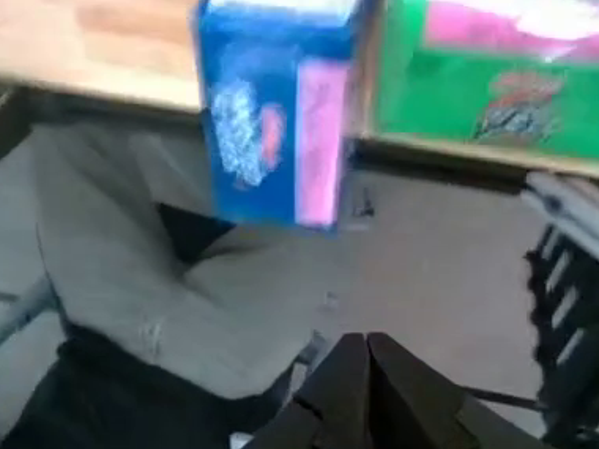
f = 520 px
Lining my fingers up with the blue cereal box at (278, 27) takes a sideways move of 1 in left.
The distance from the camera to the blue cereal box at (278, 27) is 5 in.
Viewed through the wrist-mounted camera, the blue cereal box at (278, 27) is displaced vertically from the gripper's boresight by 3 in up.
